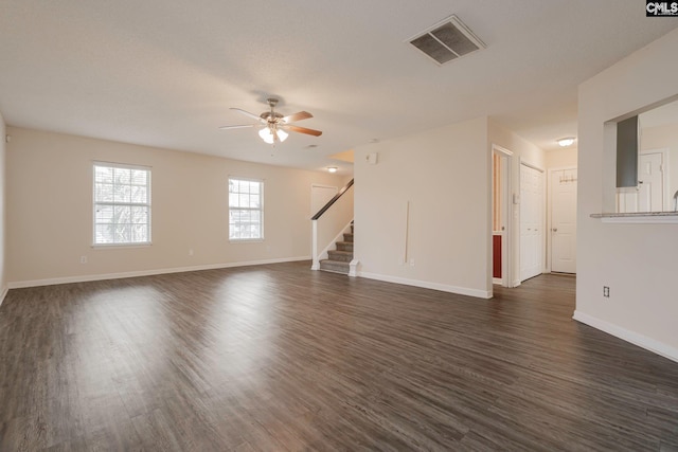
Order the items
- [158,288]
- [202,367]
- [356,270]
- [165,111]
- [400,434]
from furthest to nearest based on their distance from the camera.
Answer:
[356,270] > [158,288] > [165,111] > [202,367] > [400,434]

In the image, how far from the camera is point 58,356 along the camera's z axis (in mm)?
2430

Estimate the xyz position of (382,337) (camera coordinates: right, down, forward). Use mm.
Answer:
(422, 1069, 2840)

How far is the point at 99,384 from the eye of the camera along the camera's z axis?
200 centimetres

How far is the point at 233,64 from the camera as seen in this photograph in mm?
2902

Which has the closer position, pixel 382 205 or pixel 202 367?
pixel 202 367

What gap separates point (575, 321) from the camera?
10.8 ft

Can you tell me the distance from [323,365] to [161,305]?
2790 mm

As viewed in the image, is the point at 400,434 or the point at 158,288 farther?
the point at 158,288

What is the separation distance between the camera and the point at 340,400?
5.97 ft

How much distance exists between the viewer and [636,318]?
269 centimetres

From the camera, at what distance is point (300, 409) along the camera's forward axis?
173cm

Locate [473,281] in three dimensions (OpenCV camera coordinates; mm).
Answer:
(2008, 825, 4430)

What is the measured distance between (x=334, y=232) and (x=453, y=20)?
5.82m

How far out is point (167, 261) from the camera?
645 centimetres

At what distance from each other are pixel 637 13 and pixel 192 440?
13.2 ft

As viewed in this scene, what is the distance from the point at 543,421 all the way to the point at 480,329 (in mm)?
1460

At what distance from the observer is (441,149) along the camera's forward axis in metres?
4.80

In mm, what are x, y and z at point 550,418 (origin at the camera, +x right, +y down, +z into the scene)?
(1176, 1073, 1645)

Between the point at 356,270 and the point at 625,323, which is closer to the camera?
the point at 625,323

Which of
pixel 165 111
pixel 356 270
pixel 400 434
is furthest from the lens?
pixel 356 270

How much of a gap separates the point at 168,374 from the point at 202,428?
2.50 feet

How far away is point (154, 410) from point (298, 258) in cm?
714
